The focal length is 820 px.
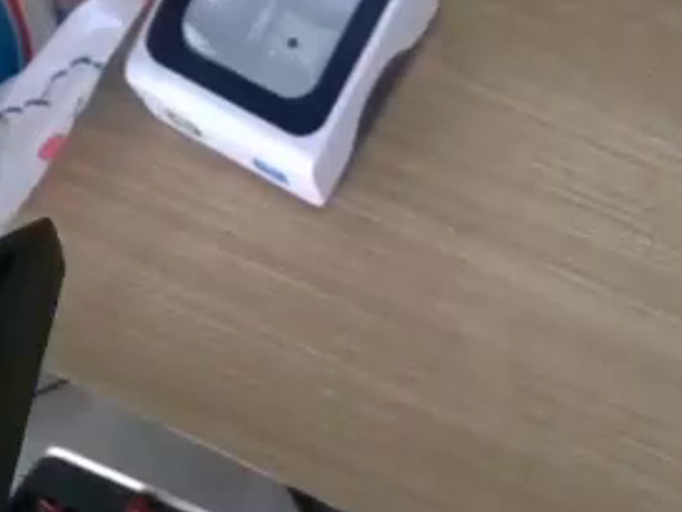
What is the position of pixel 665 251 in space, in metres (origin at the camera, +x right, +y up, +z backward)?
(0.136, 0.002, -0.346)

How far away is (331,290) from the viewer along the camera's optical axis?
357 mm

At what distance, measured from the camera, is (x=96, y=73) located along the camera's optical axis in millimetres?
326

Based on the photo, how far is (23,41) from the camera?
36.1cm

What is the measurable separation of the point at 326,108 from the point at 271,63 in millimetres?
27

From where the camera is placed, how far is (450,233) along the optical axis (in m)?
0.35

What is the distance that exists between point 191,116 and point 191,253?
2.60 inches

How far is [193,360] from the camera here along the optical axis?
358 mm

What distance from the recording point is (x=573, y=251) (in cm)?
34.9

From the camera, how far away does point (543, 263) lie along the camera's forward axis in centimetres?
35.0

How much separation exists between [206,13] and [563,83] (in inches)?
6.13

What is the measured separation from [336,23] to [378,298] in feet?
0.38

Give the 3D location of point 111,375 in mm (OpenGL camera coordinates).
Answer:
(-103, -54, -361)

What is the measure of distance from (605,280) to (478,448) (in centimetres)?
8.9

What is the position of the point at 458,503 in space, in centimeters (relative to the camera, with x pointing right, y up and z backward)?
(4.9, -10.4, -34.0)

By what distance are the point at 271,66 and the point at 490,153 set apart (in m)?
0.10

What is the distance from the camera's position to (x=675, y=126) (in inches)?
13.87

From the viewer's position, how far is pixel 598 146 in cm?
35.5
